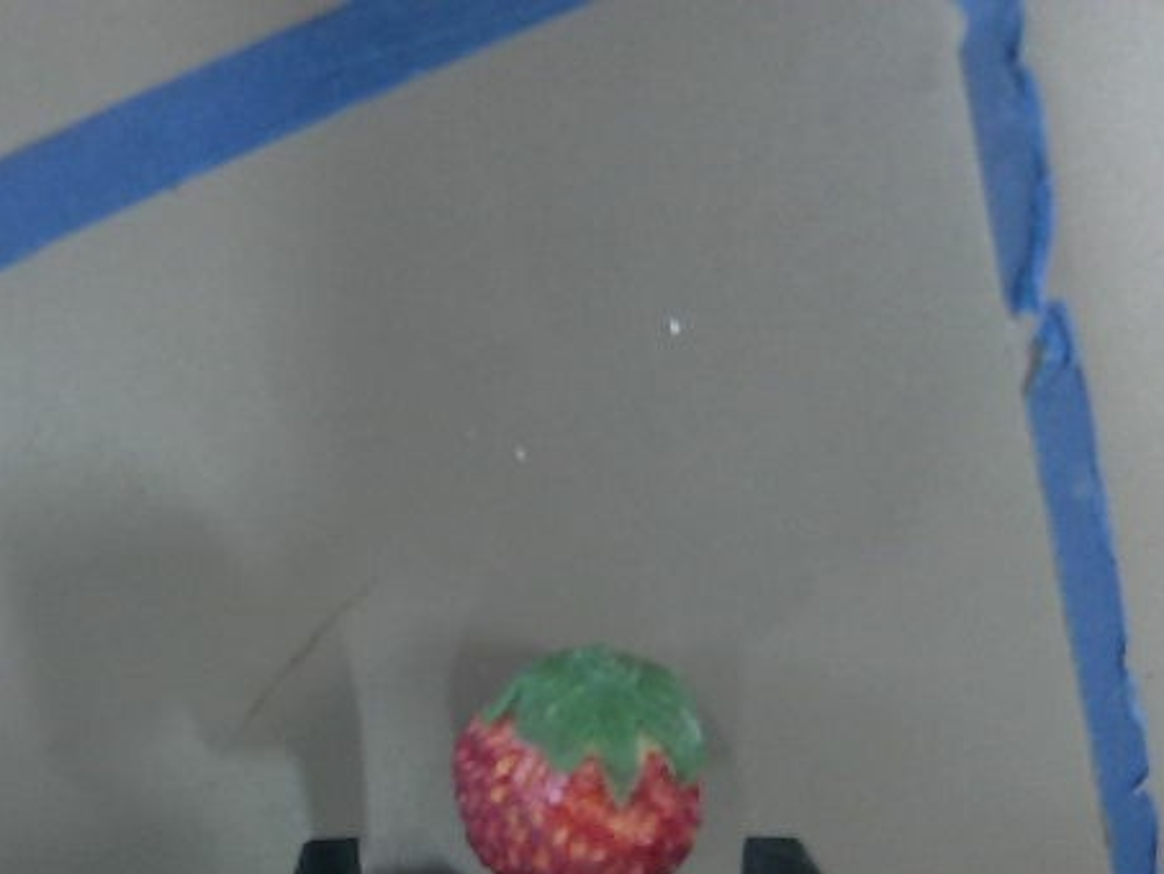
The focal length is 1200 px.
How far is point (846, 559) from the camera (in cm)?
17.1
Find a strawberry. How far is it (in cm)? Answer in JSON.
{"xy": [579, 795], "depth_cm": 14.0}
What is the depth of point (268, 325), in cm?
14.2
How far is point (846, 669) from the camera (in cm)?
17.7
